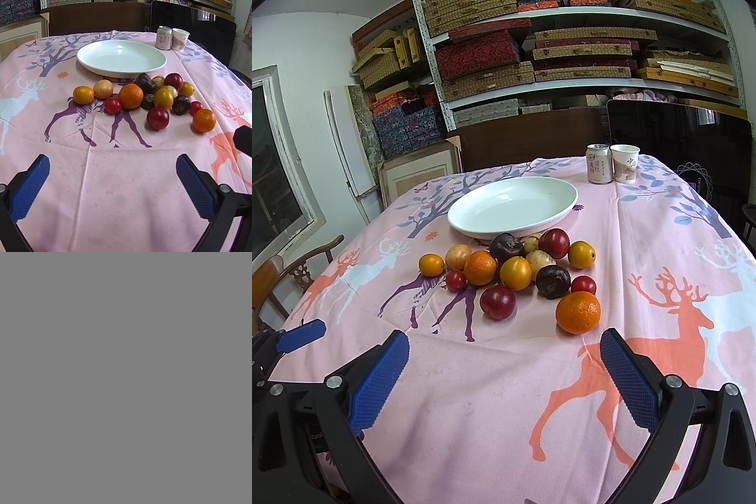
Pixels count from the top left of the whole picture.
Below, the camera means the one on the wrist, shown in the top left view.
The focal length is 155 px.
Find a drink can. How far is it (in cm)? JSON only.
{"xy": [164, 38], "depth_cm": 52.3}
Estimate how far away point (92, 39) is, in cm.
60.4
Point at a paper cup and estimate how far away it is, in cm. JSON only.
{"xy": [181, 39], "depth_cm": 51.4}
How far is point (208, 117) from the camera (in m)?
0.23
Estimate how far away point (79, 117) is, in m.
0.28
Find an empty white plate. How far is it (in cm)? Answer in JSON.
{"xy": [121, 58], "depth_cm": 45.7}
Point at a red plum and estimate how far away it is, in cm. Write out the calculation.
Location: (157, 118)
Opposite edges: (157, 106), (157, 131)
Span in pixels = 131 - 106 = 25 px
Physical span: about 4.1 cm
Distance = focal length * physical span / span in pixels = 155 * 4.1 / 25 = 25.4 cm
